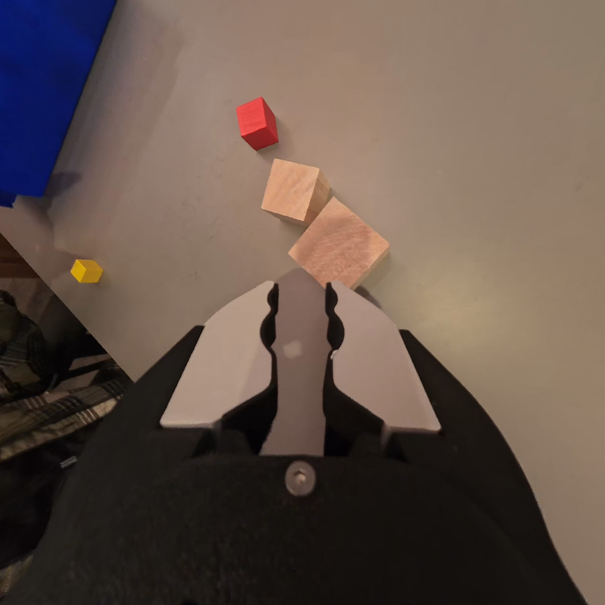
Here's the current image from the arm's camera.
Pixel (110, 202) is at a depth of 12.0 in.
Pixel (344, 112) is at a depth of 8.4 in.
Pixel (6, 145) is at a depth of 10.9 in.
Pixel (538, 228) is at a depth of 7.0 in.
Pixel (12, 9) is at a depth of 8.8 in.
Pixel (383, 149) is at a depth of 8.1 in.
